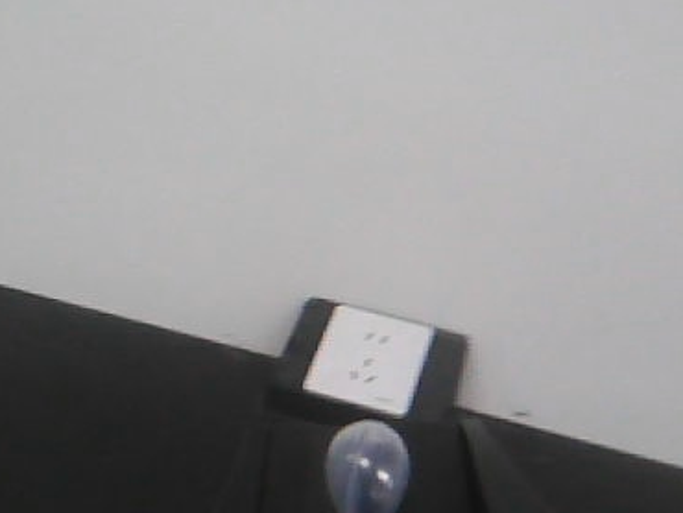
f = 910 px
The estimated depth of pixel column 517, row 360 from the camera is 77.6 centimetres.
Measured from the camera, pixel column 83, row 430 is 69.0 centimetres away.
The distance between the lens and pixel column 248, row 231 is 80.6 centimetres.
Pixel column 111, row 336 appears at a camera distance of 83.4 centimetres.
The direct distance between pixel column 111, row 336 and pixel column 113, row 10 works out to 28.9 centimetres.
Pixel column 113, row 10 lies at roughly 77.3 centimetres from the camera.
Pixel column 663, row 135 is at a depth of 68.0 centimetres.
The depth of pixel column 287, row 294 is 81.7 centimetres.
